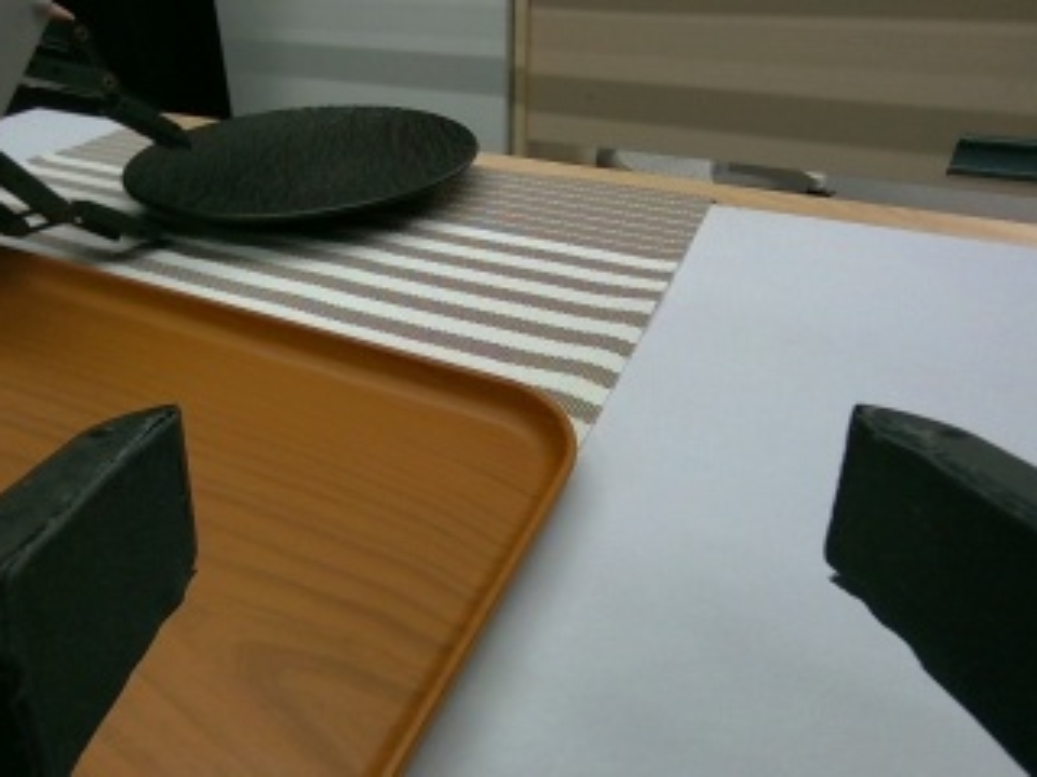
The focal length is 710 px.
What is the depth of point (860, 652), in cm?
16.5
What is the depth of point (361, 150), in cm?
45.6
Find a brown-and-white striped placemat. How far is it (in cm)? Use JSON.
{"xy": [500, 280], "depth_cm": 32.6}
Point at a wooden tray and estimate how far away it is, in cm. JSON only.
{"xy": [384, 461], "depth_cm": 22.3}
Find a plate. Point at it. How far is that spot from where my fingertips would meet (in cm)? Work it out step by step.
Where the fingertips would meet: at (501, 428), depth ≈ 11.2 cm
Plate: at (328, 160), depth ≈ 44.9 cm
Forward = object depth − fingertip depth = 44.9 − 11.2 = 33.7 cm
Right of the fingertips ≈ -8.4 cm
Down from the fingertips ≈ -15.2 cm
Straight-line distance = √(forward² + right² + down²) = √(33.7² + (-8.4)² + (-15.2)²) = 37.9 cm
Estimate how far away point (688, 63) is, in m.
1.286
